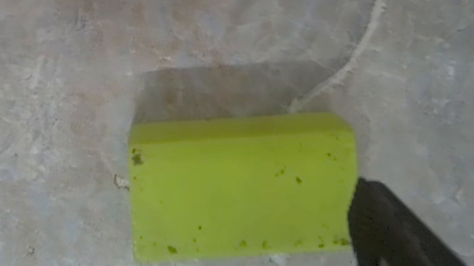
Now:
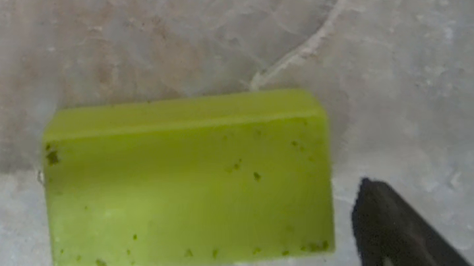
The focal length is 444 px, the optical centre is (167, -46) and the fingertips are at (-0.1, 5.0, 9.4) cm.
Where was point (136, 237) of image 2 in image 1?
[200, 228]
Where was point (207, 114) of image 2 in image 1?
[256, 131]
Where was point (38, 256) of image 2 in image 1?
[111, 248]
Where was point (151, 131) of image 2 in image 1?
[214, 141]
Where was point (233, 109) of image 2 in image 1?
[277, 126]
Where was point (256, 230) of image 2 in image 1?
[297, 226]
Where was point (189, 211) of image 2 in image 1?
[243, 207]
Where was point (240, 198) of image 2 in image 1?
[284, 198]
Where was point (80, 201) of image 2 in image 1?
[157, 197]
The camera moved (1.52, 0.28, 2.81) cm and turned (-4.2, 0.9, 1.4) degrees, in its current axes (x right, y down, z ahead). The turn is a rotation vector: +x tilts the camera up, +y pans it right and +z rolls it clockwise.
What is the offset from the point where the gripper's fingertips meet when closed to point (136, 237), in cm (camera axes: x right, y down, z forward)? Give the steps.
Same point in image 1: (200, 228)
Lens distortion: small
Corrected for the turn = (200, 228) rotated by (4.2, -0.9, -1.4) degrees = (198, 184)
Parallax in x = 198 - 136 = 62 px
Pixels from centre = 198 - 167 = 31 px
Depth = (focal length × move right - pixels from centre × move ahead) / parallax = (444 × 1.52 - 31 × 2.81) / 62 = (674.88 - 87.11) / 62 = 587.77 / 62 = 9.5 cm
Right of the camera ≈ -0.6 cm
Down from the camera ≈ 5.6 cm
Offset = (right, down, depth) - fingertips = (-0.6, 5.6, 9.5) - (-0.1, 5.0, 9.4) = (-0.5, 0.6, 0.1) cm
Between the fingers? yes
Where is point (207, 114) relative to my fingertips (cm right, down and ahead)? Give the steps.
Same point in image 1: (256, 131)
Lens distortion: small
Corrected for the turn = (256, 131) rotated by (4.2, -0.9, -1.4) degrees = (250, 92)
Parallax in x = 250 - 207 = 43 px
Pixels from centre = 250 - 167 = 83 px
Depth = (focal length × move right - pixels from centre × move ahead) / parallax = (444 × 1.52 - 83 × 2.81) / 43 = (674.88 - 233.23) / 43 = 441.65 / 43 = 10.3 cm
Right of the camera ≈ 0.9 cm
Down from the camera ≈ 3.5 cm
Offset = (right, down, depth) - fingertips = (0.9, 3.5, 10.3) - (-0.1, 5.0, 9.4) = (1.0, -1.5, 0.9) cm
Between the fingers? maybe
